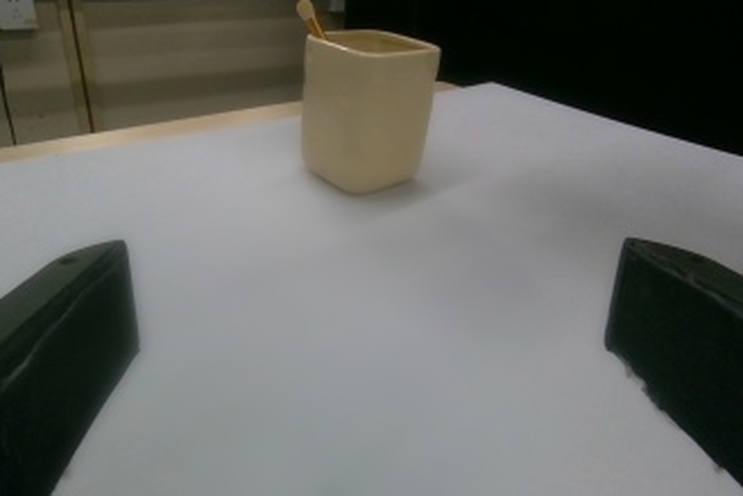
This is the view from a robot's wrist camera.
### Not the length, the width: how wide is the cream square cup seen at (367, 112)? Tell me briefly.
About 9.5 centimeters.

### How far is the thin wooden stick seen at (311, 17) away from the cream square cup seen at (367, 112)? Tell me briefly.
~8.8 centimeters

